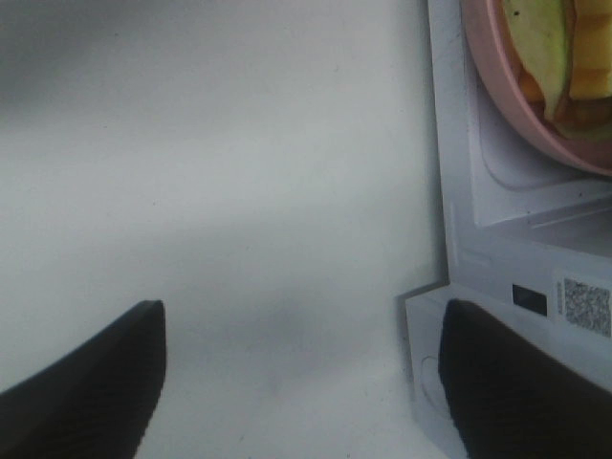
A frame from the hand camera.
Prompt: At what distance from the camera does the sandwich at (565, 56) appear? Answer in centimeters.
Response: Around 24.8 cm.

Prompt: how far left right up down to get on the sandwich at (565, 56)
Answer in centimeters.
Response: Shift 13.7 cm right and 5.7 cm up.

